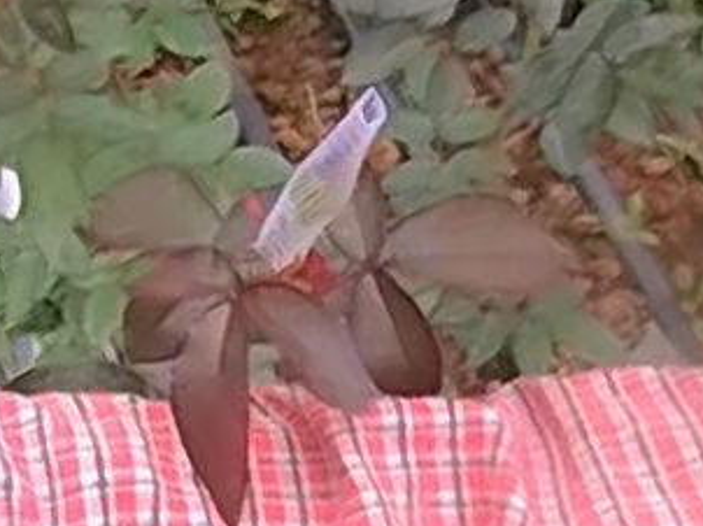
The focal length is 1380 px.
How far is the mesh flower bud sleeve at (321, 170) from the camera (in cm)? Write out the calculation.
Endpoints: (380, 93), (263, 269)
Real span ≈ 4.6 cm
Span in the image = √((380 - 263)² + (269 - 93)²) = 211 px
Distance = focal length · real span / span in the image = 1380 · 4.6 / 211 = 30.1 cm
